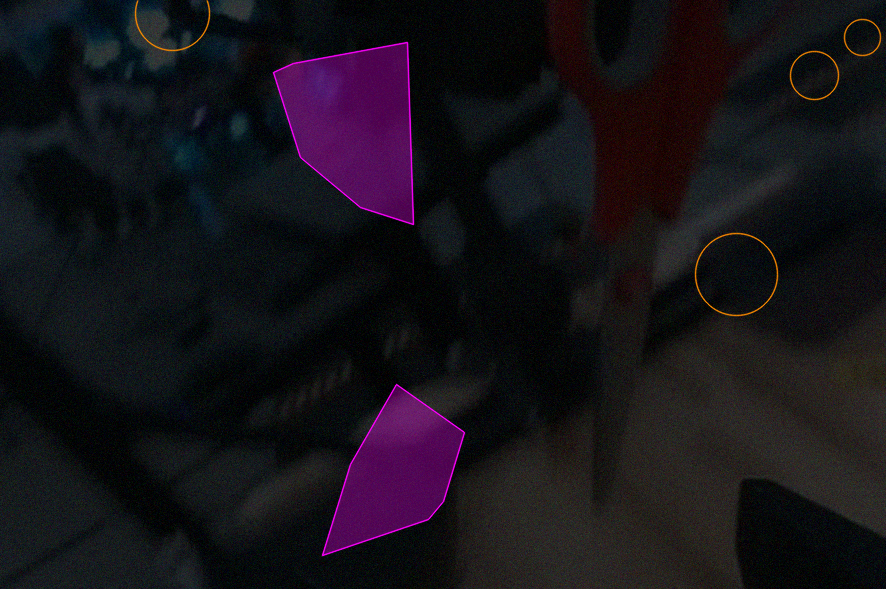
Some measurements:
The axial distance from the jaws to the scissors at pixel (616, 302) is 0.107 meters.
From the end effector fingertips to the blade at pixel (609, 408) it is 0.130 meters.
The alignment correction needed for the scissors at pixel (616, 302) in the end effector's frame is 0.012 meters right and 0.001 meters up.
